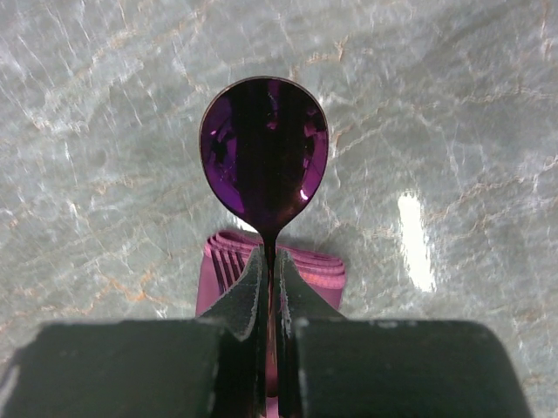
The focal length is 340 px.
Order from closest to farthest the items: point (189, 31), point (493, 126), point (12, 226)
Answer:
1. point (493, 126)
2. point (189, 31)
3. point (12, 226)

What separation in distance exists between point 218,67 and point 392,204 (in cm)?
13.9

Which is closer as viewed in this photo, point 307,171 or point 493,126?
point 307,171

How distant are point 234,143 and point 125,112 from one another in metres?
0.149

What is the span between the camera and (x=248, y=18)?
20.8cm

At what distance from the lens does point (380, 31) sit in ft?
0.643

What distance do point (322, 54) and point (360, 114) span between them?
0.140ft

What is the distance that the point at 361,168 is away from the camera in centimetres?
20.9

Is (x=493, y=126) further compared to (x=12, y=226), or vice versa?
(x=12, y=226)

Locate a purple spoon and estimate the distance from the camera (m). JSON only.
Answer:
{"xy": [263, 155], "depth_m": 0.121}

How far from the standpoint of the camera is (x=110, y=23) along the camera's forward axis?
22.5 centimetres

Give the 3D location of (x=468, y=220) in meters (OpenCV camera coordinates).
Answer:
(0.114, 0.007, 0.202)

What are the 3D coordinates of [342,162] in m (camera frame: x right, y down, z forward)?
(0.040, -0.029, 0.211)

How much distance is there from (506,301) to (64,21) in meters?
0.341

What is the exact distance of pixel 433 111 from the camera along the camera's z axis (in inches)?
7.75

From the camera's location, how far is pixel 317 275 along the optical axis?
207 mm

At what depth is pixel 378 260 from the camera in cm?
21.5

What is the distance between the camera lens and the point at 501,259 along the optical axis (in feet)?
0.662
